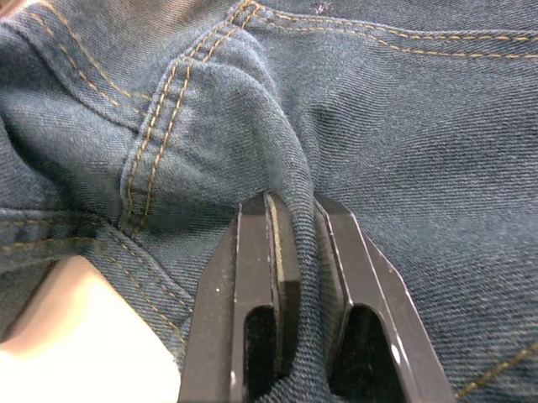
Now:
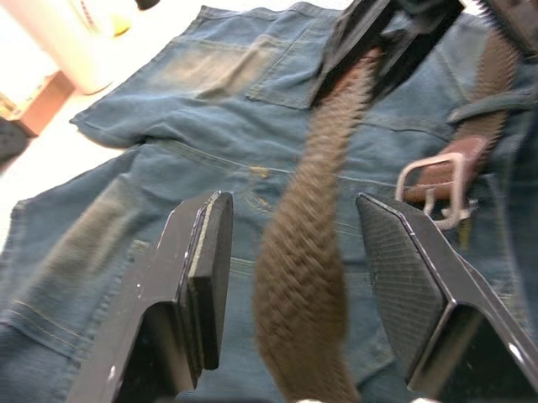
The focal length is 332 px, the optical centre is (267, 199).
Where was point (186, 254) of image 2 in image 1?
on the gripper
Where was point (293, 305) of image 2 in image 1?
moved
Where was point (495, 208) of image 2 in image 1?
out of view
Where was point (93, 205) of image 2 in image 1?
out of view
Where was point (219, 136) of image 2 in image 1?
out of view
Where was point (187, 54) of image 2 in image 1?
out of view
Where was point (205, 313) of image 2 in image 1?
on the gripper
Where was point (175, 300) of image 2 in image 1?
on the gripper
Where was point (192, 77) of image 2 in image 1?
out of view
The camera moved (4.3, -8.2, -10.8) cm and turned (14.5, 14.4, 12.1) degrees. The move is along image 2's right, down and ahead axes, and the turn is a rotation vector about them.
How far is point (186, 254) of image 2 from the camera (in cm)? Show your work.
In image 1: it moves with the camera, so can't triangulate
Depth ≈ 6.7 cm
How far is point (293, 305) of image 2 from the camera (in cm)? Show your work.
In image 1: it moved, so can't triangulate
Depth ≈ 9.0 cm
